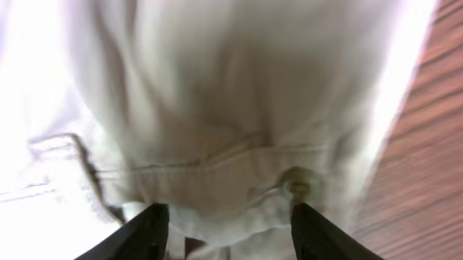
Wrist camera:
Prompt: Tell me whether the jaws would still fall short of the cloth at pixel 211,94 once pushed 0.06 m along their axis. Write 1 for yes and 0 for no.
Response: 0

